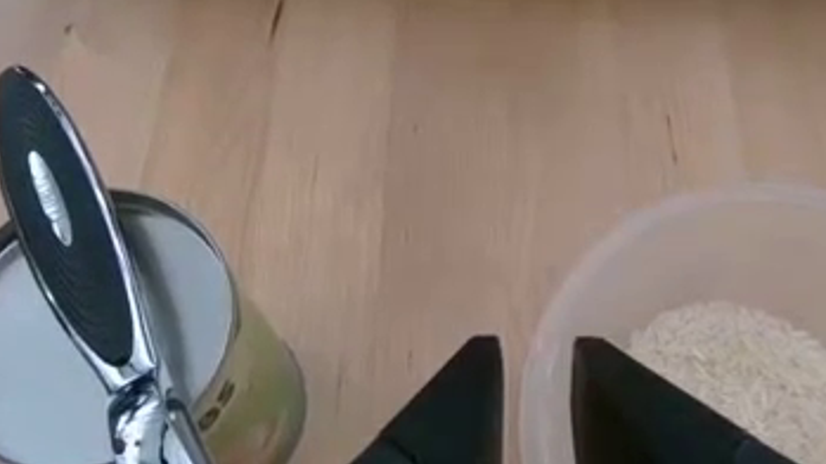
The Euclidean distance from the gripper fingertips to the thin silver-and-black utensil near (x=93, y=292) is 10.5 cm.
